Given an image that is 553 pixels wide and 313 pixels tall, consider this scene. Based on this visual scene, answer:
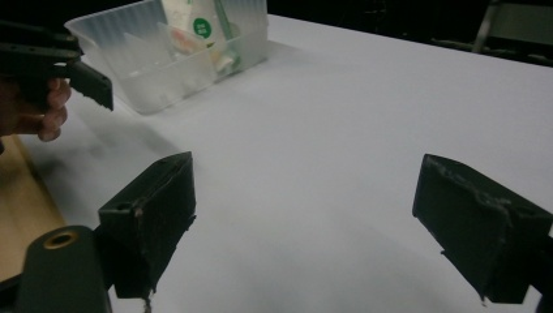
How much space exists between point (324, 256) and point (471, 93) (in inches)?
10.70

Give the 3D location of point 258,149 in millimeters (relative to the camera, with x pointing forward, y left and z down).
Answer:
(279, 17, -7)

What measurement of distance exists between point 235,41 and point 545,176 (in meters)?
0.354

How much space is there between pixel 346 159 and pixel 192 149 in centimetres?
15.2

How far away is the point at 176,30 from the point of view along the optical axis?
1.273 feet

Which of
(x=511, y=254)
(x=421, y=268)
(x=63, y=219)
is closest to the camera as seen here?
(x=511, y=254)

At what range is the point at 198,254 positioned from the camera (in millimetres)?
198

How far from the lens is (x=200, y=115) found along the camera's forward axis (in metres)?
0.337

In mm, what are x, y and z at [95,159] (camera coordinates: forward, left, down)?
(289, 184, 4)

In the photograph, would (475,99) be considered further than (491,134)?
Yes

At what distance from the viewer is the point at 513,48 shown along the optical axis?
1.702m

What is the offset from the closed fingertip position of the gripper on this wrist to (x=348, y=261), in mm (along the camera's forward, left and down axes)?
(73, -39, 62)

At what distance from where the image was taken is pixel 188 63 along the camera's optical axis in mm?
344

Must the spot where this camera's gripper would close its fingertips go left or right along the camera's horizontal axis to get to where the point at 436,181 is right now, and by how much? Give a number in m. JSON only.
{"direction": "right", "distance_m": 0.039}

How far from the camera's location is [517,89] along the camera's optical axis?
0.320m

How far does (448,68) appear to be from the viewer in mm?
373

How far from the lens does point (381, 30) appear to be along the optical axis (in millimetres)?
1840

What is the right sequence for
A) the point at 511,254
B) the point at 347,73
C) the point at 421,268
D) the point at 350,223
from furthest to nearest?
1. the point at 347,73
2. the point at 350,223
3. the point at 421,268
4. the point at 511,254

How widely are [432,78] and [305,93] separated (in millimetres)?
161

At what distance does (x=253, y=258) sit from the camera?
19.3 centimetres

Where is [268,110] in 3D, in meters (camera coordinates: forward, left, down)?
(0.333, 0.009, -0.054)

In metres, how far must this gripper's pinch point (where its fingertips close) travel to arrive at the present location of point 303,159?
0.152

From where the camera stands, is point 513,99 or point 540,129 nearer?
point 540,129

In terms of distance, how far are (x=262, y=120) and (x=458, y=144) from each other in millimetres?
194

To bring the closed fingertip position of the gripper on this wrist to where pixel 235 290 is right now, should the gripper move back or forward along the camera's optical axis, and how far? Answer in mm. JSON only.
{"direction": "forward", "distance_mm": 65}

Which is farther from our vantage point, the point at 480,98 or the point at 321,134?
the point at 480,98

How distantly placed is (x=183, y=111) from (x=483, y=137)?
321 millimetres
